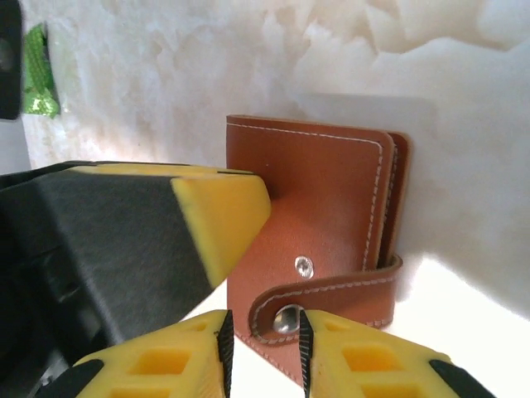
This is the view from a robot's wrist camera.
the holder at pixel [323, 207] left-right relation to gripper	right
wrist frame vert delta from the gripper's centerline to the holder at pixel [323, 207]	up: 2.2cm
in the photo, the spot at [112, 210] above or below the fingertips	above
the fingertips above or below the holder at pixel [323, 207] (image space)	below
